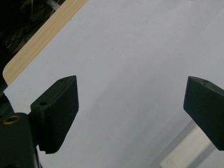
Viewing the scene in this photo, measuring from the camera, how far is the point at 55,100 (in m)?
0.08

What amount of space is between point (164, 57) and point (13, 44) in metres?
1.81

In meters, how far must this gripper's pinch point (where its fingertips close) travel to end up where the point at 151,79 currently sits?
0.11

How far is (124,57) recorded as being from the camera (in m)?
0.24

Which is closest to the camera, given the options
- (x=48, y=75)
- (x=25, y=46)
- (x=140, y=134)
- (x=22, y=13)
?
(x=140, y=134)

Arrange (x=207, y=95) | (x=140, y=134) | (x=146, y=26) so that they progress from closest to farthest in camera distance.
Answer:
(x=207, y=95)
(x=140, y=134)
(x=146, y=26)

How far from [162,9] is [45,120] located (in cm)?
24.9

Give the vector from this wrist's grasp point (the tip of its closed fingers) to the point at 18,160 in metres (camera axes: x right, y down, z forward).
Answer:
(-0.047, 0.017, -0.063)

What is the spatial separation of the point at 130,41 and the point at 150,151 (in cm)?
16.7

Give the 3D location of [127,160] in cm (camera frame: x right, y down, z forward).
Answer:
(2.0, 9.5, 18.7)

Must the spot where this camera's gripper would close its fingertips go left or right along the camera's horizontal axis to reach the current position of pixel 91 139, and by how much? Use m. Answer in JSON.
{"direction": "left", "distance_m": 0.046}

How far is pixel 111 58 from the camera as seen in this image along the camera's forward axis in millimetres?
251

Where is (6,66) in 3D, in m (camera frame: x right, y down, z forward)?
(-0.263, -0.043, 0.397)

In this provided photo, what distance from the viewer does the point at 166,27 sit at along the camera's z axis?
23.0 cm

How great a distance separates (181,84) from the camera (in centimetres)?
19.2

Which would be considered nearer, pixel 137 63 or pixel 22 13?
pixel 137 63

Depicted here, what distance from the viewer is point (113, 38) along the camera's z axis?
26.3cm

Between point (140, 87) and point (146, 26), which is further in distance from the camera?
point (146, 26)

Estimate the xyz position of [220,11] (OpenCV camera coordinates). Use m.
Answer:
(0.154, -0.103, 0.204)

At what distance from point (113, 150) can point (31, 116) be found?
150mm

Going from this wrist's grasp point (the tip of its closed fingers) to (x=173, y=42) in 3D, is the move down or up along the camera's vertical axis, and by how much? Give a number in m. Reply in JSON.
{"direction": "up", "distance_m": 0.069}

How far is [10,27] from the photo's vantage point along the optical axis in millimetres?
1542

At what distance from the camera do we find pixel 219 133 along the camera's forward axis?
76 millimetres

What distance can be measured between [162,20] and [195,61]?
0.09m

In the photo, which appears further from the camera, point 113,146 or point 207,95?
point 113,146

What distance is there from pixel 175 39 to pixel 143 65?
6.0 cm

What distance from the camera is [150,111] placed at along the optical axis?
19.7cm
